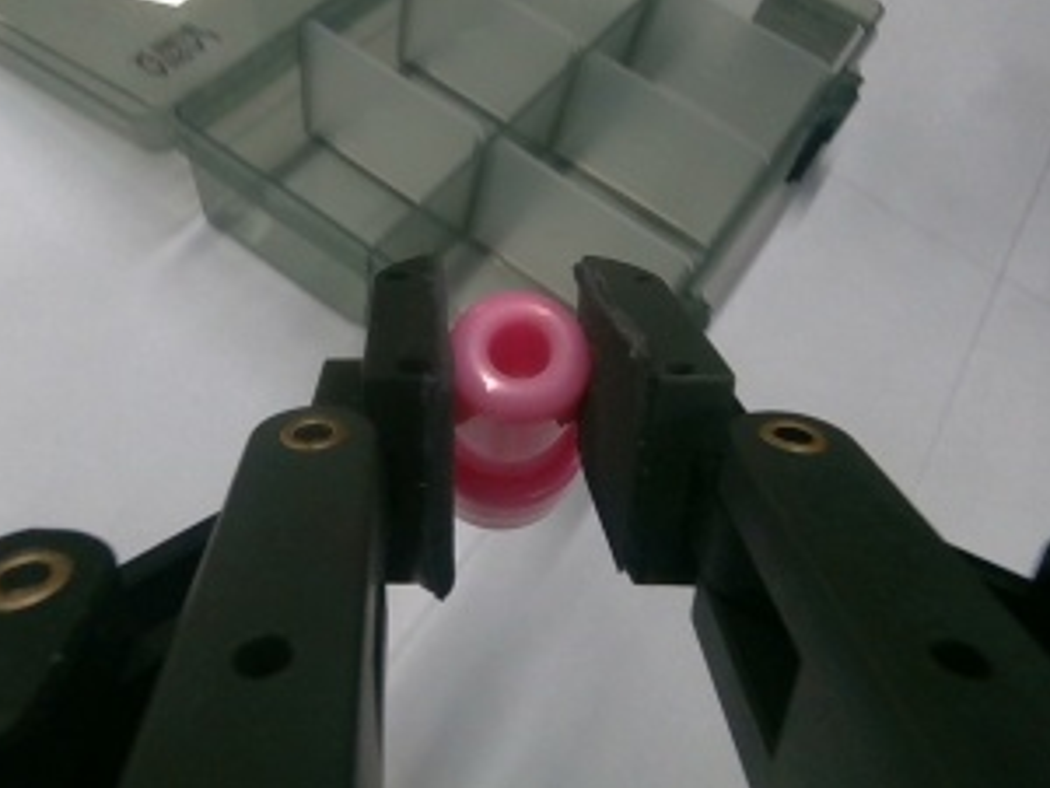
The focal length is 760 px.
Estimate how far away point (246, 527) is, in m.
0.065
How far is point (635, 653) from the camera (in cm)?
18.2
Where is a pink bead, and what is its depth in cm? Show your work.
Position in the image: (519, 351)
Opposite edges: (520, 295), (525, 523)
Apparent span = sqrt((525 - 520)^2 + (523 - 295)^2) = 228 px
Actual span ≈ 3.6 cm
Distance = focal length * actual span / apparent span = 760 * 3.6 / 228 = 12.0 cm
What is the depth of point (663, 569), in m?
0.092
